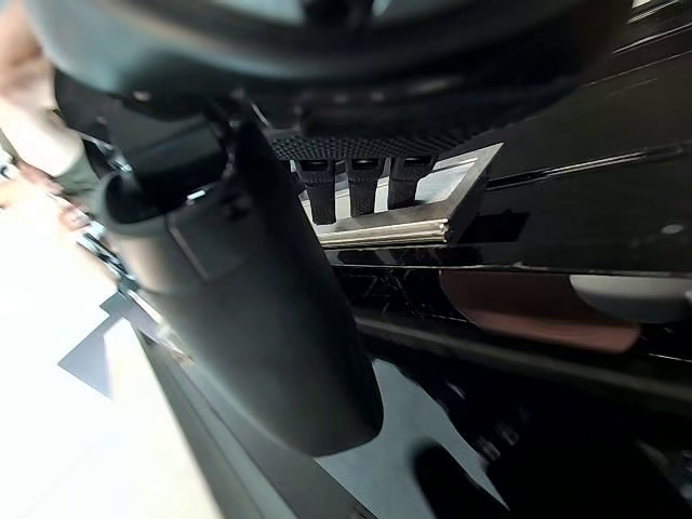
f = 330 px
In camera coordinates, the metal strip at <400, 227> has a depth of 0.123 m.
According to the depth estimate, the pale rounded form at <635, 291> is 0.117 m from the camera.
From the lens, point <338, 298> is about 0.076 m away.
